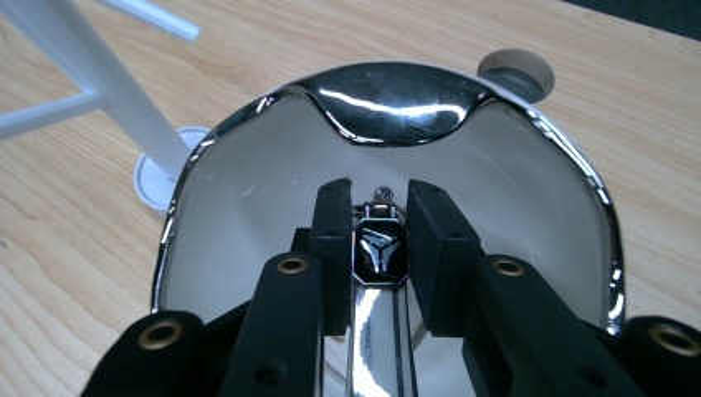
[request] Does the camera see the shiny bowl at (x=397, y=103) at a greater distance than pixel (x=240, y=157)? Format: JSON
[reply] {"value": false}
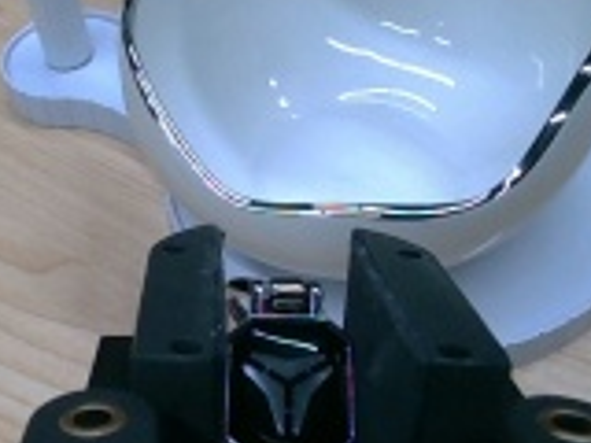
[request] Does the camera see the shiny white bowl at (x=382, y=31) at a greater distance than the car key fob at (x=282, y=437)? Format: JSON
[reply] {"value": true}
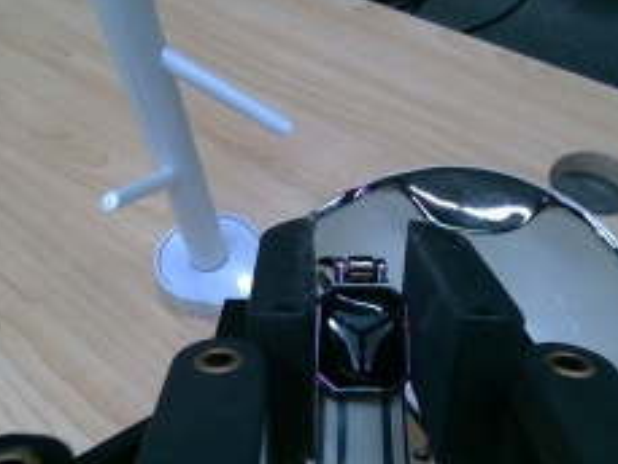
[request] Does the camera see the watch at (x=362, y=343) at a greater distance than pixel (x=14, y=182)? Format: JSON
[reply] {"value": false}
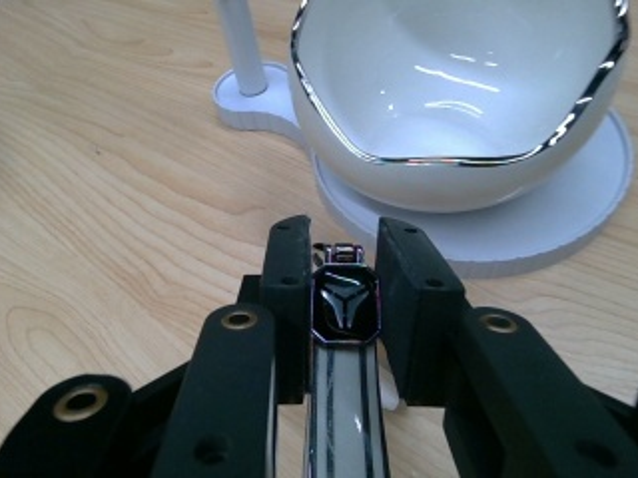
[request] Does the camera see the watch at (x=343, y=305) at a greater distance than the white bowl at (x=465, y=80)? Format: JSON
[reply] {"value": false}
